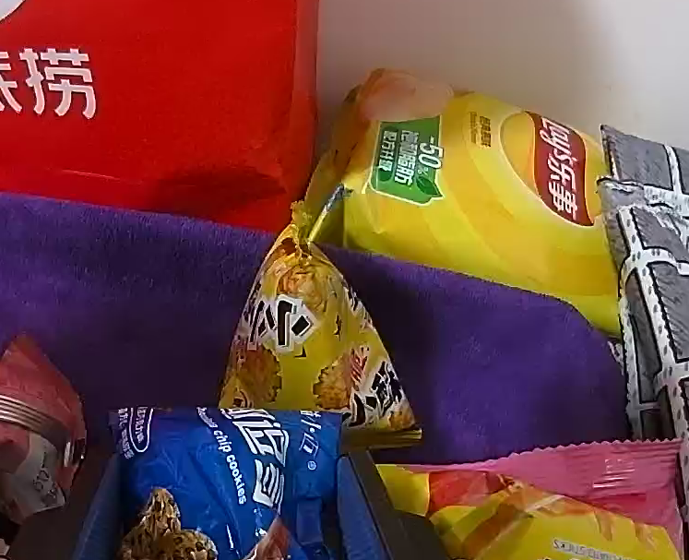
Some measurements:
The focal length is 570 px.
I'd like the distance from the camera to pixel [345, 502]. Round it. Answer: 4 in
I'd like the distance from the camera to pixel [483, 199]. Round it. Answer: 9 in
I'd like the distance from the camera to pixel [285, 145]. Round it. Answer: 7 in
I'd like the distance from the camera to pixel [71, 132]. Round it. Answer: 7 in
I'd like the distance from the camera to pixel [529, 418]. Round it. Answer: 7 in
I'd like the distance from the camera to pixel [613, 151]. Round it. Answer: 9 in
